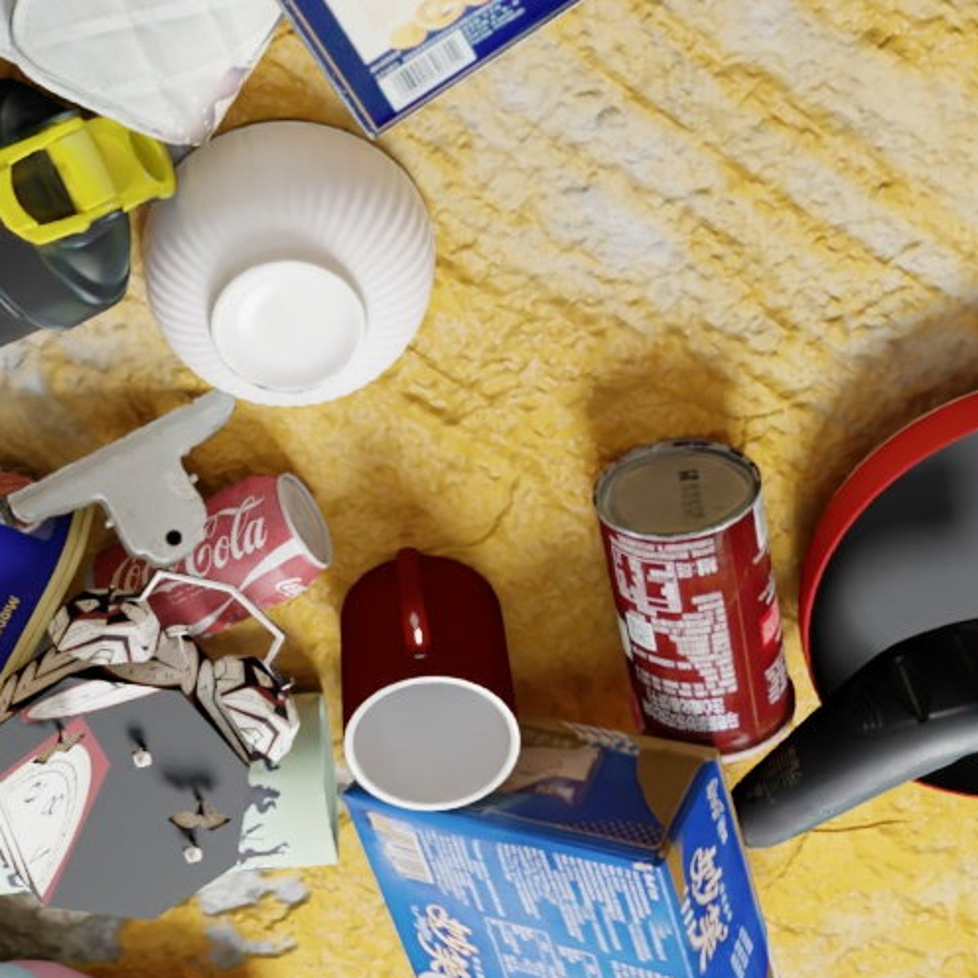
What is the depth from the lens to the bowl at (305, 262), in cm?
70.1
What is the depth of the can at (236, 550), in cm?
76.9
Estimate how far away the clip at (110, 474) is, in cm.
72.6
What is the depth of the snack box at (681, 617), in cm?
76.6
